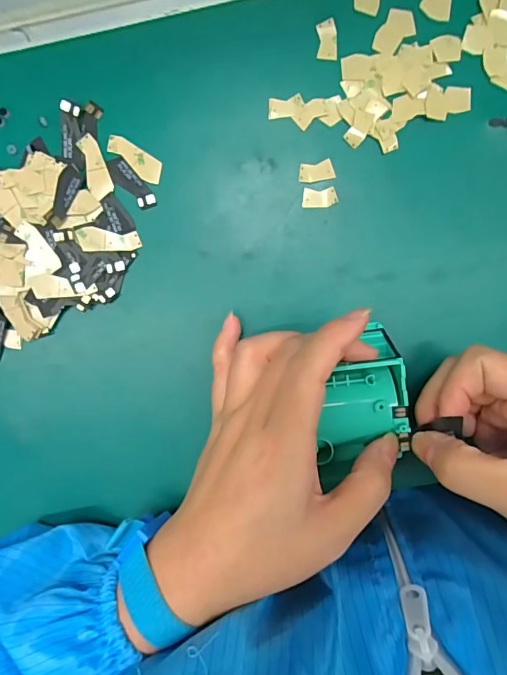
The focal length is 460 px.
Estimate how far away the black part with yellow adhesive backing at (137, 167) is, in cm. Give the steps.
Endpoints: (110, 135), (153, 206)
Real size ≈ 4.9 cm
Size in pixels = √((153 − 110)² + (206 − 135)²) = 83 px
Depth = focal length × real size / size in pixels = 460 × 4.9 / 83 = 27.2 cm
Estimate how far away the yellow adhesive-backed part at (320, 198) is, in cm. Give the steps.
Endpoints: (302, 199), (338, 197)
Real size ≈ 2.1 cm
Size in pixels = √((338 − 302)² + (199 − 197)²) = 36 px
Depth = focal length × real size / size in pixels = 460 × 2.1 / 36 = 26.8 cm
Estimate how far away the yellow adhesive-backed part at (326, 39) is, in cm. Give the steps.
Endpoints: (327, 19), (328, 61)
Real size ≈ 2.4 cm
Size in pixels = √((328 − 327)² + (61 − 19)²) = 42 px
Depth = focal length × real size / size in pixels = 460 × 2.4 / 42 = 26.3 cm
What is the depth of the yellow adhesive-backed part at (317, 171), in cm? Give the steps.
Endpoints: (298, 176), (333, 168)
Real size ≈ 2.1 cm
Size in pixels = √((333 − 298)² + (176 − 168)²) = 36 px
Depth = focal length × real size / size in pixels = 460 × 2.1 / 36 = 26.8 cm
